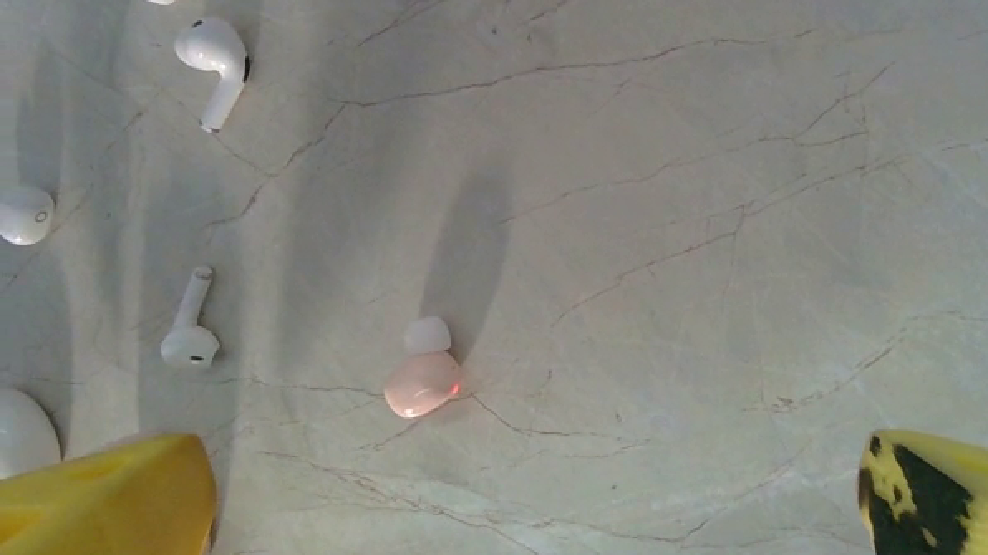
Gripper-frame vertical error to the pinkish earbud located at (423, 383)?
down 3.9 centimeters
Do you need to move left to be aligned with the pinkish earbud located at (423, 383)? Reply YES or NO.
YES
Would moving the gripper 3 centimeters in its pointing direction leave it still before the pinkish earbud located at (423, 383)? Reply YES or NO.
YES
